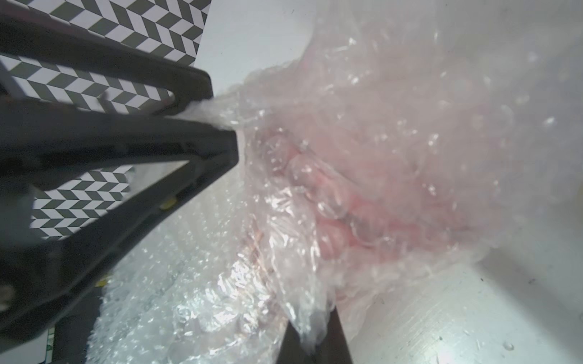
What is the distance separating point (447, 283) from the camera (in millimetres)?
118

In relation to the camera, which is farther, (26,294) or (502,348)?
(502,348)

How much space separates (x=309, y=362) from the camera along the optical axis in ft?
0.217

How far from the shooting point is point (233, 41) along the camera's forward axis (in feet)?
1.011

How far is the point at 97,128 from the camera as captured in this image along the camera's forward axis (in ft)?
0.198

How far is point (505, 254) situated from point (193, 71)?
0.154m

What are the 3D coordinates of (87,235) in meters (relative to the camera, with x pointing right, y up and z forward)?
(-0.064, -0.016, 0.076)

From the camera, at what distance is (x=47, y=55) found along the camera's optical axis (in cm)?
7.4

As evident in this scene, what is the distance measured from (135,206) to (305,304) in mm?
66

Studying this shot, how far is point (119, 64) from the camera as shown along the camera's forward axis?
8.6 centimetres

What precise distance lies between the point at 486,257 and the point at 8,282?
0.554 ft

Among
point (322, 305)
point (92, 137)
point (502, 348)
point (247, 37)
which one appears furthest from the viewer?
point (247, 37)

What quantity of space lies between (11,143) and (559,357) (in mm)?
181

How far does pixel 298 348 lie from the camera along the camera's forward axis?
0.225ft

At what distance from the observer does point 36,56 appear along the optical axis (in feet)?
0.240

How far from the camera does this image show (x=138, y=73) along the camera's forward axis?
0.297ft

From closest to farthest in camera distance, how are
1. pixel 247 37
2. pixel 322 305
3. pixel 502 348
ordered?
pixel 322 305, pixel 502 348, pixel 247 37

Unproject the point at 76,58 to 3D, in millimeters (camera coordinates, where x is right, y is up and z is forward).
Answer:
(-71, 38, 78)

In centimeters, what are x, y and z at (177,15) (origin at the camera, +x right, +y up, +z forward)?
(-20.5, 28.1, 42.7)

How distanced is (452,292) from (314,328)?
0.082 metres

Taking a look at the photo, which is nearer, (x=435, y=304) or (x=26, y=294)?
(x=26, y=294)

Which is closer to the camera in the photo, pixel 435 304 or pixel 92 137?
pixel 92 137
